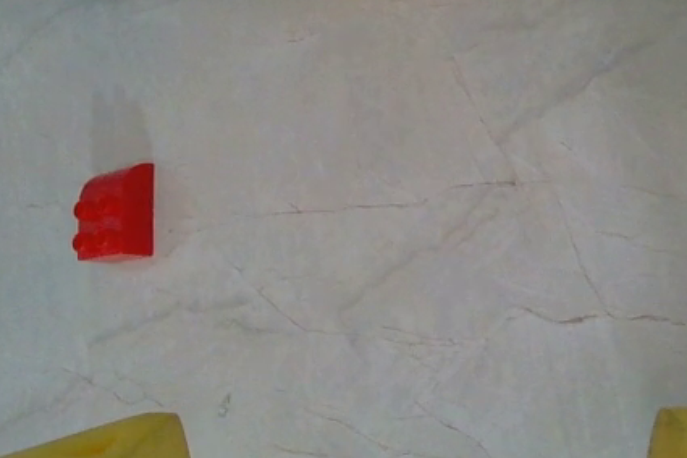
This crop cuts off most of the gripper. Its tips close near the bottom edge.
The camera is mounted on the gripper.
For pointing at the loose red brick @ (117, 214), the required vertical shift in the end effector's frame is down.
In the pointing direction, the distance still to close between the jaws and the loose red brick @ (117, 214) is 20 cm.
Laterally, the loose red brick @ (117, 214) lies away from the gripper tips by 14 cm to the left.
